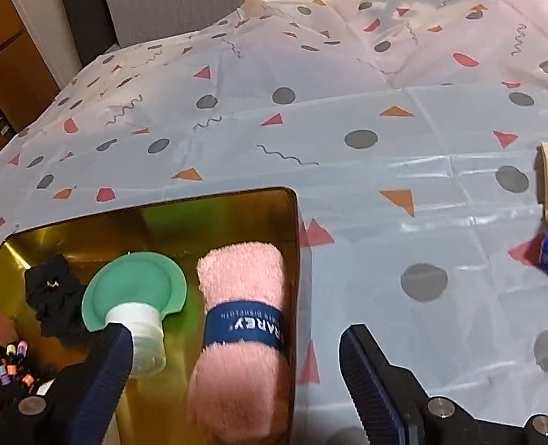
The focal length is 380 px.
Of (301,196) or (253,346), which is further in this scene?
(301,196)

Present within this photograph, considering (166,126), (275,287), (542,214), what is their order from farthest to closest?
(166,126) → (542,214) → (275,287)

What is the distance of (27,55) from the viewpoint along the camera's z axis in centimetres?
111.2

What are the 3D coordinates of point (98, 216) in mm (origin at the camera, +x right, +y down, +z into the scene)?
(-134, -5, 273)

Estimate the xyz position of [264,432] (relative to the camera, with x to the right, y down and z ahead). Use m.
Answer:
(-0.002, 0.096, 0.157)

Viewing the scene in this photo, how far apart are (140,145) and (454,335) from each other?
38.9cm

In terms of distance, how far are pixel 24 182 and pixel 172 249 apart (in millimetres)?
341

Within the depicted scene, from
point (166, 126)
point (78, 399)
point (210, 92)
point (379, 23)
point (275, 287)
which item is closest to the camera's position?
point (78, 399)

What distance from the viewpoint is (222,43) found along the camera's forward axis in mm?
561

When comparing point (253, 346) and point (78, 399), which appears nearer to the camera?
point (78, 399)

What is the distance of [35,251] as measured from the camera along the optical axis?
30.8 cm

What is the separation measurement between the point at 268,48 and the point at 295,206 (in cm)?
39.7

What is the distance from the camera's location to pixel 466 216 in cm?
25.7

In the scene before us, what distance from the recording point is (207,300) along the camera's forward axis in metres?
0.217

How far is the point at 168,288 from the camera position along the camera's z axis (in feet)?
0.785

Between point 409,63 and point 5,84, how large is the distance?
1.231m

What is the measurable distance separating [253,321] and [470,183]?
20.5cm

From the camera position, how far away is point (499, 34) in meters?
0.431

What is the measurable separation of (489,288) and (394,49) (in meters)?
0.461

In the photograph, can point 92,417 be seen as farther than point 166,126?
No

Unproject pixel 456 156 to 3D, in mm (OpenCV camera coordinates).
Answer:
(158, -56, 302)

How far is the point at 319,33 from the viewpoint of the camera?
66.0cm

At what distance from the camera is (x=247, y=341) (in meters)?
0.184
